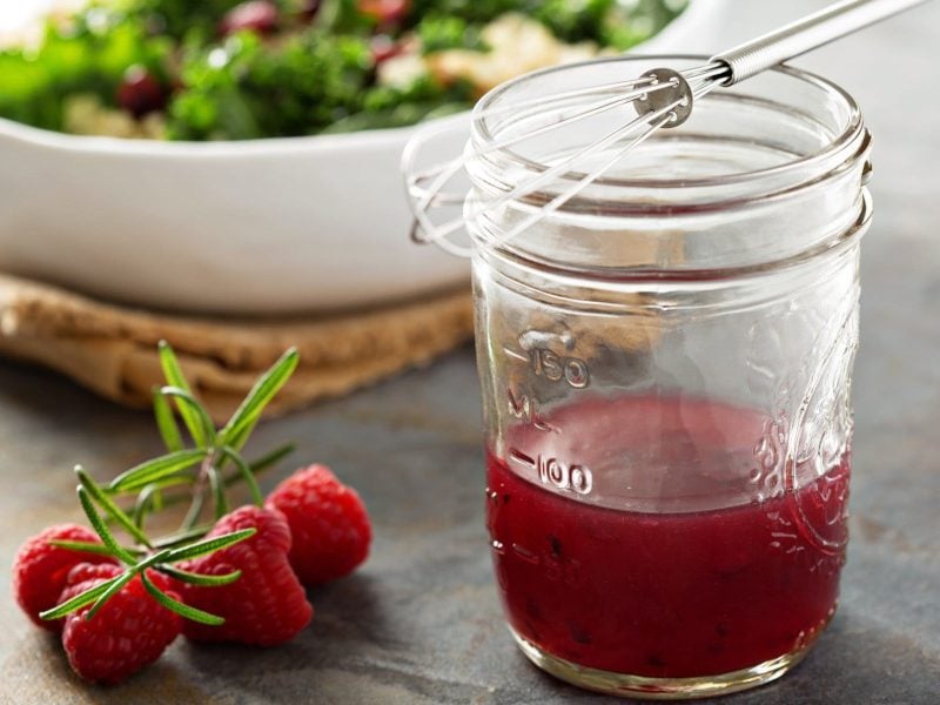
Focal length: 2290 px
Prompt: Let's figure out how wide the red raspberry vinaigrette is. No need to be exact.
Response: I'd say 0.06 m.

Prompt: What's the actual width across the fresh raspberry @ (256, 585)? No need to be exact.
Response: Something like 0.02 m.

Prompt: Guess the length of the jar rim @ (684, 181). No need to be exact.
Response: My estimate is 0.07 m.

